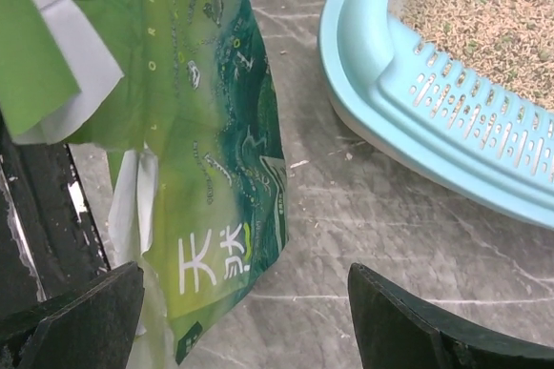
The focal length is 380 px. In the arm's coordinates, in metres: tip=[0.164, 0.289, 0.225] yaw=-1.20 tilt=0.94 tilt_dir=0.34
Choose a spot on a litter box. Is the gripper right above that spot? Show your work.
Litter box: pixel (463, 132)
Going straight down, the gripper lands at: (244, 264)
Offset right in the image ~ 0.159 m
Offset up in the image ~ 0.095 m
Image right, in the arm's axes = (cos(yaw), sin(yaw)) = (cos(-1.20), sin(-1.20)) = (0.362, -0.932)
Image up, in the arm's axes = (-sin(yaw), cos(yaw)) = (0.932, 0.362)
Move = offset right * image right + offset up * image up = 0.159 * (0.362, -0.932) + 0.095 * (0.932, 0.362) = (0.146, -0.114) m
Goal = tip + move = (0.164, 0.289) + (0.146, -0.114) = (0.310, 0.175) m
Distance to move = sqrt(0.146**2 + (-0.114)**2) = 0.185 m
Lined up (within 0.02 m)? 0.185 >= 0.02, so no
